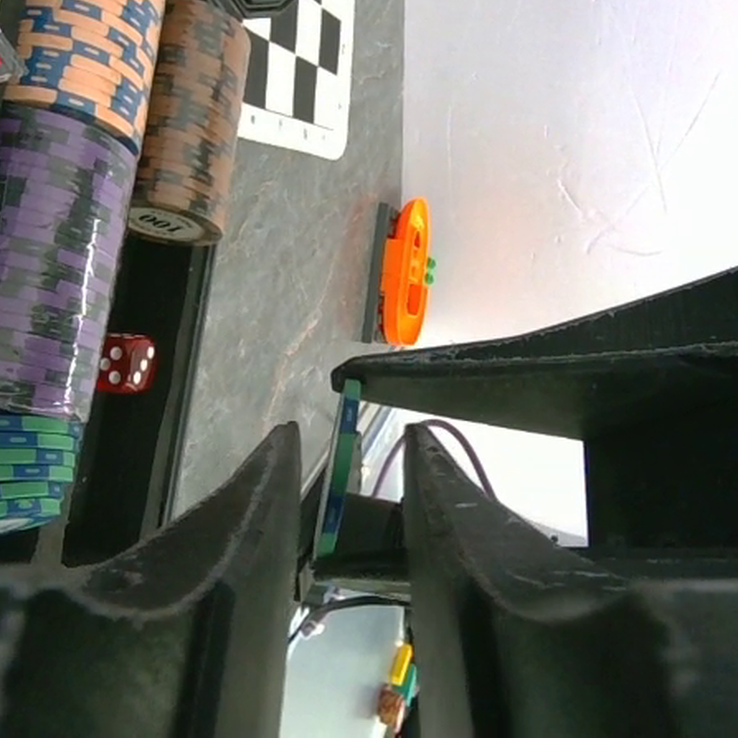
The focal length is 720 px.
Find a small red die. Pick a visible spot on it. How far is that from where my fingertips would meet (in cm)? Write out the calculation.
Where the fingertips would meet: at (350, 433), depth ≈ 14.9 cm
Small red die: at (127, 354), depth ≈ 22.3 cm
Forward = object depth - fingertip depth = 22.3 - 14.9 = 7.4 cm
Right of the fingertips ≈ -7.1 cm
Down from the fingertips ≈ -1.5 cm
Distance = sqrt(forward^2 + right^2 + down^2) = sqrt(7.4^2 + (-7.1)^2 + (-1.5)^2) = 10.4 cm
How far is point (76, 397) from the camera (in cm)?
16.2
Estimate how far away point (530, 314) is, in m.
0.75
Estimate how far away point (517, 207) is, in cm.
70.7
